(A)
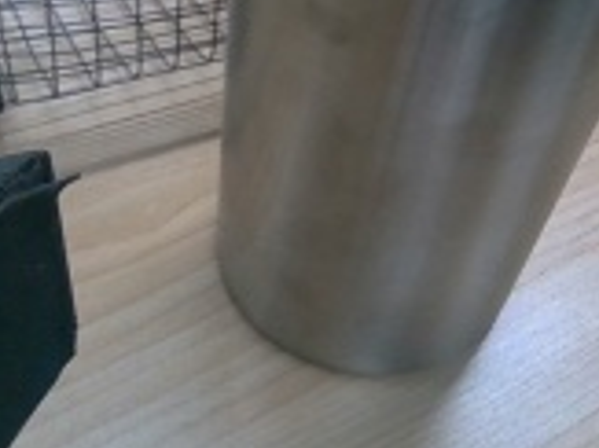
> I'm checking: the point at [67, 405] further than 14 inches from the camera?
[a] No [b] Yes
a
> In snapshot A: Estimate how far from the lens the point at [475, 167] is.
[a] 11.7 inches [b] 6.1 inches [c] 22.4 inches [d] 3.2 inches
b
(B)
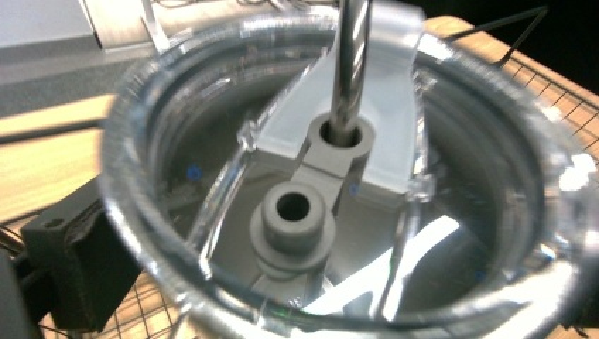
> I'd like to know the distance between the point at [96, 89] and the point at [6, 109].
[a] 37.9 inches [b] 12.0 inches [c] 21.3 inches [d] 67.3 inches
b
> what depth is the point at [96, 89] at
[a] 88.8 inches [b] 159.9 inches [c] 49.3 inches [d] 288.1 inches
c
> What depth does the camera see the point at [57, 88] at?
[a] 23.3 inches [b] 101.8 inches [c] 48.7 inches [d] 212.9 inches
c
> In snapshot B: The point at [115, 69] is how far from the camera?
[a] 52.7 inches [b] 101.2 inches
a
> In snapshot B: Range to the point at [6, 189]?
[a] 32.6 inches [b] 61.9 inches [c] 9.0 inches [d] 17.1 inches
c
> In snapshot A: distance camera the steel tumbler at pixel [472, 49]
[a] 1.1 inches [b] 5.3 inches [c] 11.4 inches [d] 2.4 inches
b
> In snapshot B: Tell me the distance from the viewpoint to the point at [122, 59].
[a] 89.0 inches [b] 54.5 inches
b
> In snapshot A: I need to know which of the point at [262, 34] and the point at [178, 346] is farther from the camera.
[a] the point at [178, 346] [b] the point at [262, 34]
a
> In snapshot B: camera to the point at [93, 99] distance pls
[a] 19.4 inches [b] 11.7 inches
b
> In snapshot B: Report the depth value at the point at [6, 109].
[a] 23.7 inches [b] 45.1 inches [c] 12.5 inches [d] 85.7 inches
b
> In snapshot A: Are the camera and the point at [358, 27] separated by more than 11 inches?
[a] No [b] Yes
a
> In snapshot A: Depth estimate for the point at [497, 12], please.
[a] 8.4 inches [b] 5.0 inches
b
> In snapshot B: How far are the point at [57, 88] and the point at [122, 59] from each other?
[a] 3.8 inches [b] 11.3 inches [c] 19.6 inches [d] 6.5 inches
b
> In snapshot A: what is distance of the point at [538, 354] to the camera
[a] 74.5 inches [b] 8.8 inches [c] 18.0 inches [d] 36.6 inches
b
